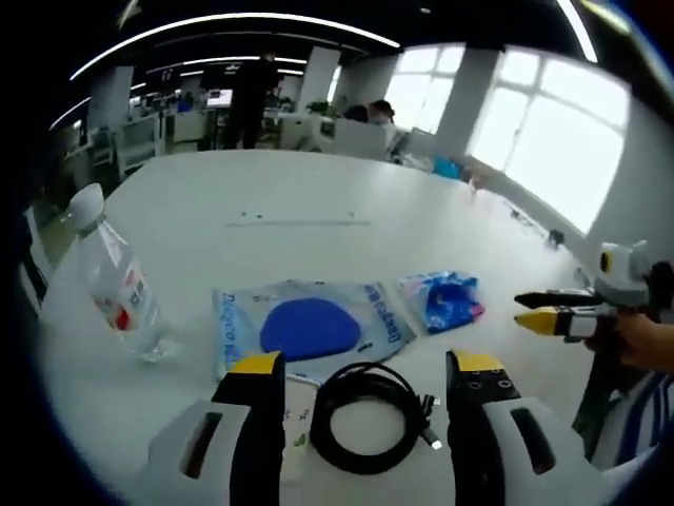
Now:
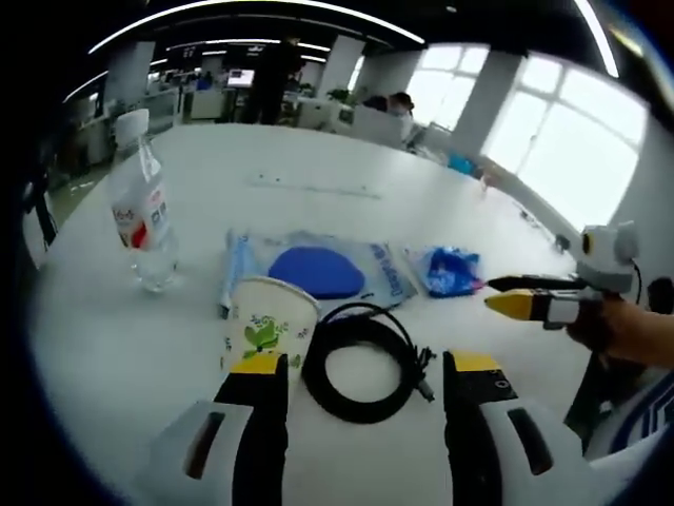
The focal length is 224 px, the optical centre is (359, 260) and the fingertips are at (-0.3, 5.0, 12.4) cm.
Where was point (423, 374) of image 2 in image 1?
[428, 422]
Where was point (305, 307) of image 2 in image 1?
[303, 389]
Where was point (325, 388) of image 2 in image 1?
[331, 445]
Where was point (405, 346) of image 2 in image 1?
[408, 395]
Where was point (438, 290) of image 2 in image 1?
[437, 325]
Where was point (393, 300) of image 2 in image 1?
[391, 348]
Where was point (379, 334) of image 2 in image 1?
[380, 388]
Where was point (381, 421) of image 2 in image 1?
[387, 470]
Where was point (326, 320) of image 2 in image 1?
[327, 383]
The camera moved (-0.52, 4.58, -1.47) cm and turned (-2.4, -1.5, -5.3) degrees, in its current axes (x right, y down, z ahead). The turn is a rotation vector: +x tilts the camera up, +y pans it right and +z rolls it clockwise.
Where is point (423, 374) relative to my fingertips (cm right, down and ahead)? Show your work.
Match in image 1: (428, 422)
Lens distortion: too large to triangulate
Depth ~ 18.1 cm
Right of the camera ~ 6.0 cm
Down from the camera ~ 10.5 cm
From the fingertips = (right, down, depth) - fingertips = (6.0, 10.5, 18.1) - (-0.3, 5.0, 12.4) = (6.3, 5.5, 5.7) cm
Between the fingers? no
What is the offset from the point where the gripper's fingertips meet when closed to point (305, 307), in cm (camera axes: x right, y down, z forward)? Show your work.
Match in image 1: (303, 389)
Lens distortion: too large to triangulate
Depth ~ 15.1 cm
Right of the camera = (x - centre x) * depth / focal length = (305 - 359) * 15.1 / 224 = -3.6 cm
Down from the camera = (y - centre y) * depth / focal length = (307 - 260) * 15.1 / 224 = 3.2 cm
From the fingertips = (right, down, depth) - fingertips = (-3.6, 3.2, 15.1) - (-0.3, 5.0, 12.4) = (-3.3, -1.8, 2.7) cm
Between the fingers? no
